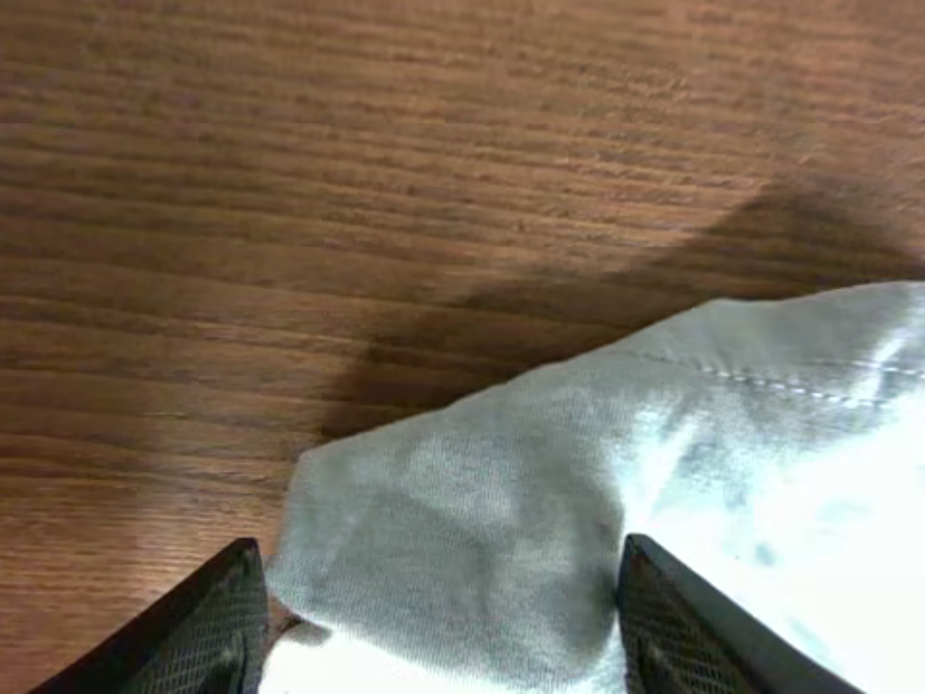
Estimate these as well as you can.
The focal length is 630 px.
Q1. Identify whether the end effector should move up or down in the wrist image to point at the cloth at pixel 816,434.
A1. Camera frame says up.

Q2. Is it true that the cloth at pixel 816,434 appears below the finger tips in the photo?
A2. No.

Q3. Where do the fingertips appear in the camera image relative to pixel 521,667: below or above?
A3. In the camera image, the fingertips are above pixel 521,667.

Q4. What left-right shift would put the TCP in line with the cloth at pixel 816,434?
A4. Around 6.3 cm right.

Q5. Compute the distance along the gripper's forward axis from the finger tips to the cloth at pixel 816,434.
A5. Approximately 1.7 cm.

